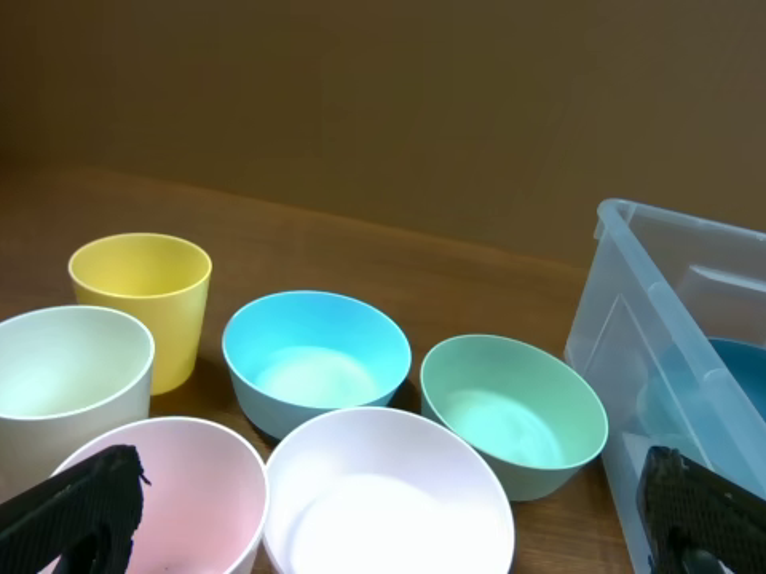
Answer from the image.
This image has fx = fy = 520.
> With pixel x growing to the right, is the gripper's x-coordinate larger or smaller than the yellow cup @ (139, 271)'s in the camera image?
larger
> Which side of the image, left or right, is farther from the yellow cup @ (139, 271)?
right
